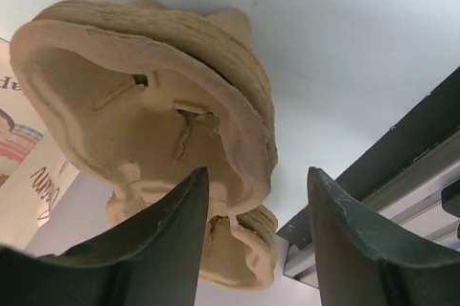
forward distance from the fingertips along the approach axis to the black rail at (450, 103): 1.9 inches
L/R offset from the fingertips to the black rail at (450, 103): 4.0 inches right
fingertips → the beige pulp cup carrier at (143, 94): 2.4 inches
